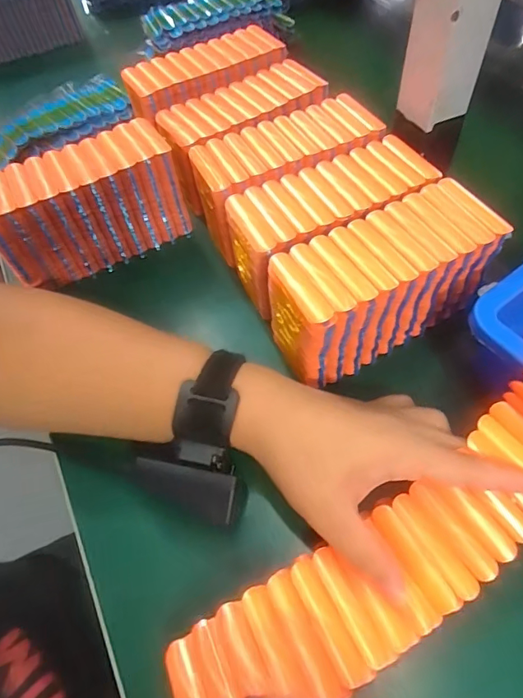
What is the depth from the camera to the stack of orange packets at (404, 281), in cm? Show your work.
Opposite edges: (272, 333), (511, 225)
True size across the view: about 19.2 cm
Size in the image = sqrt((511 - 272)^2 + (333 - 225)^2) = 262 px
Focal length: about 470 px
Depth = focal length * true size / size in the image = 470 * 19.2 / 262 = 34.4 cm
